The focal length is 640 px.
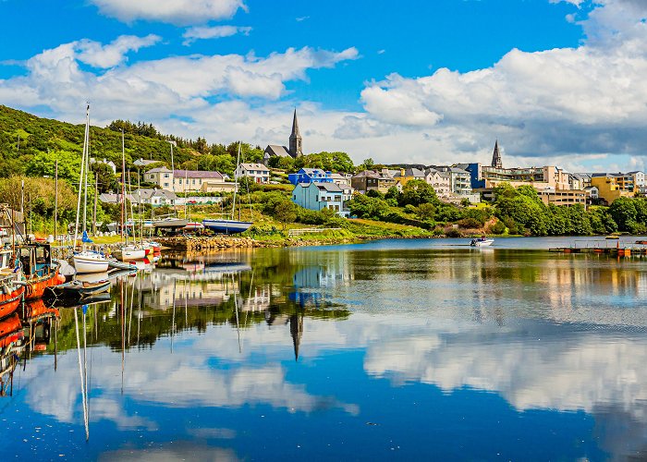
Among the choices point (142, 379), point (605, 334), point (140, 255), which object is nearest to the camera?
point (142, 379)

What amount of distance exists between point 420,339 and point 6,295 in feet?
58.7

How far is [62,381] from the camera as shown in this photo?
18.8 meters

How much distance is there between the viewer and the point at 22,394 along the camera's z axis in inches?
690

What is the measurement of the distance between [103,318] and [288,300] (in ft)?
34.7

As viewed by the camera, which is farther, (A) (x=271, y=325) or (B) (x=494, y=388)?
(A) (x=271, y=325)

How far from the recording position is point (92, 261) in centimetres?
4762

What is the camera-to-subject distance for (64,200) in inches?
2960

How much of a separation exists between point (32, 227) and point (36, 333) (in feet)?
163

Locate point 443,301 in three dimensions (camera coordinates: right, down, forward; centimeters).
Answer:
(673, 397, 3572)

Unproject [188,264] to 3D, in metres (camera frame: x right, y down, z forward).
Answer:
(-13.70, 3.41, 64.31)

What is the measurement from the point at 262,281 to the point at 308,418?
104 ft

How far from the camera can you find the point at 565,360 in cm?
2047

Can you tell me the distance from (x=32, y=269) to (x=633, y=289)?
36551mm

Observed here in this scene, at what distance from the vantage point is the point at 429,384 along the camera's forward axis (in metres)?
18.0

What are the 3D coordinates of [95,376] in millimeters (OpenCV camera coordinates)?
(-6891, 4403, 19219)

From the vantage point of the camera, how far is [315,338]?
24.9 m

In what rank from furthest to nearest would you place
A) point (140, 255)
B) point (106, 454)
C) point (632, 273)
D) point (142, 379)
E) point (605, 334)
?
point (140, 255) > point (632, 273) > point (605, 334) > point (142, 379) > point (106, 454)

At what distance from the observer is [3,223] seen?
2178 inches

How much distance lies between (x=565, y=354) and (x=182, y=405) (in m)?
12.8

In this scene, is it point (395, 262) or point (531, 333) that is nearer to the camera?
point (531, 333)

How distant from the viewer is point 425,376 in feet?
62.1
